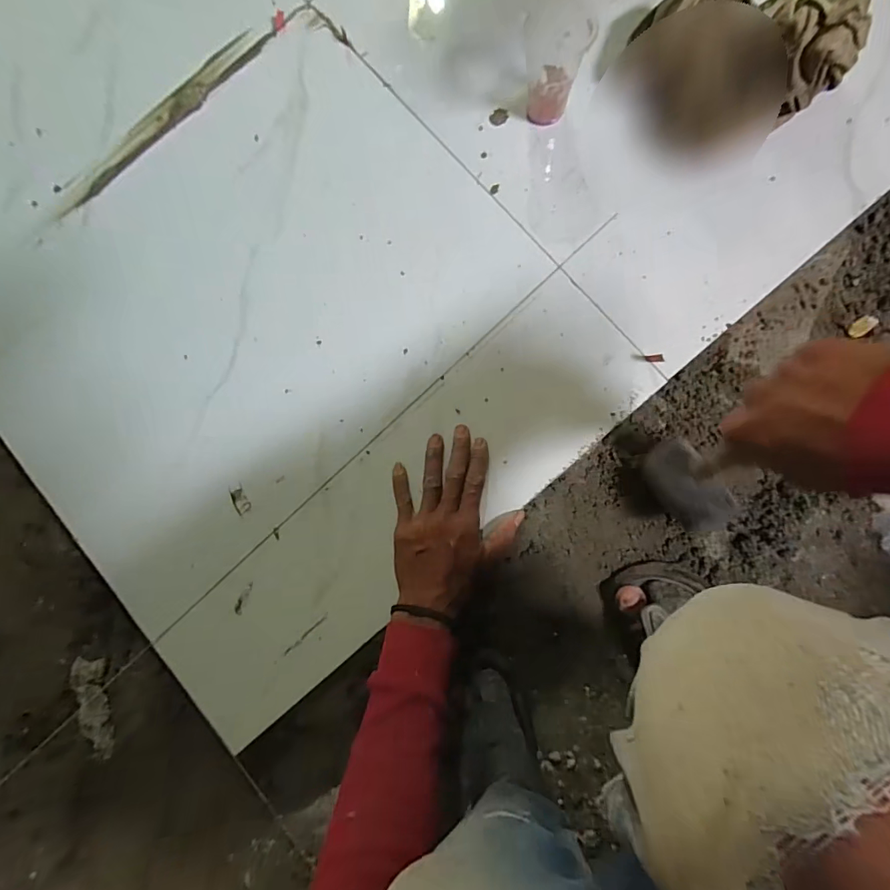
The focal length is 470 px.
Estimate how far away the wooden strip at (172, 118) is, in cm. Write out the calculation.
Opposite edges: (51, 220), (269, 26)
Actual size ≈ 34.1 cm
Apparent size = √((269 − 51)² + (220 − 26)²) = 292 px
Depth = focal length × actual size / apparent size = 470 × 34.1 / 292 = 54.9 cm
